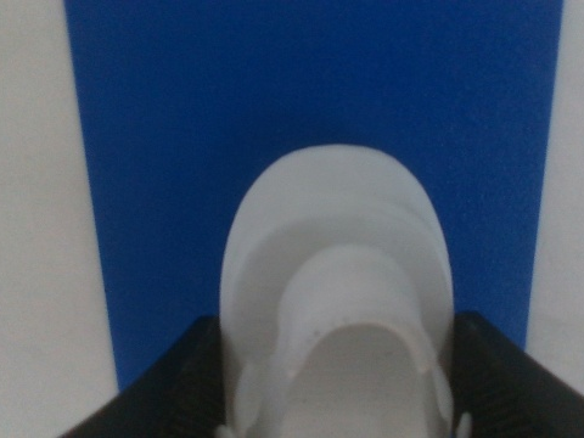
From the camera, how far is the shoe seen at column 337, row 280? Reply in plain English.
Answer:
Close to 9.6cm.
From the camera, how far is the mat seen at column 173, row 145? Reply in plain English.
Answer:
Close to 12.8cm.
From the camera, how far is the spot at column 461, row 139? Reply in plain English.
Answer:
Close to 12.0cm.
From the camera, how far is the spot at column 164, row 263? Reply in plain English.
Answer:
Close to 13.8cm.
